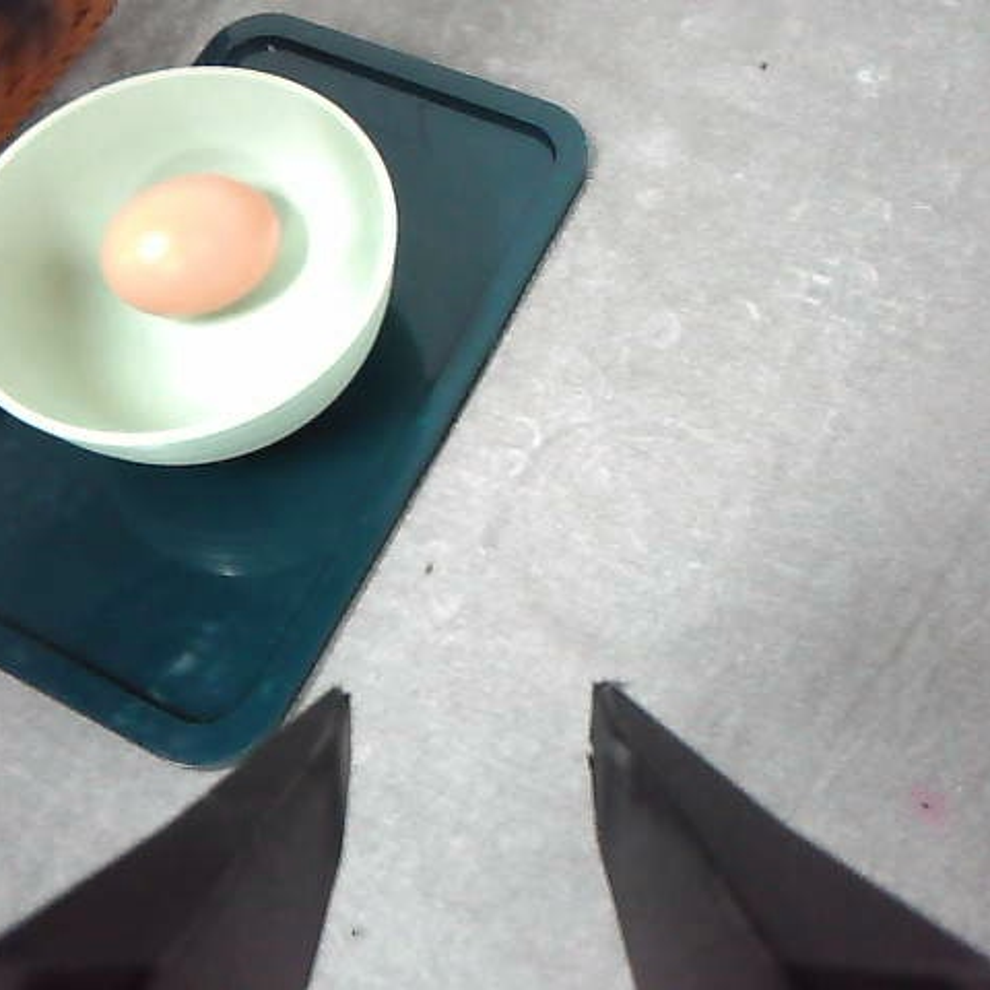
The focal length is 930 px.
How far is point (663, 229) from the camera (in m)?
0.341
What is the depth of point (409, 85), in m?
0.365
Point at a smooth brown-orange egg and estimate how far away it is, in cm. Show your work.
Location: (192, 244)
Opposite edges: (102, 245), (279, 245)
Apparent span = 279 - 102 = 177 px
Real span: about 5.8 cm
Depth = focal length * real span / apparent span = 930 * 5.8 / 177 = 30.5 cm
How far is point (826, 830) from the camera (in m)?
0.263
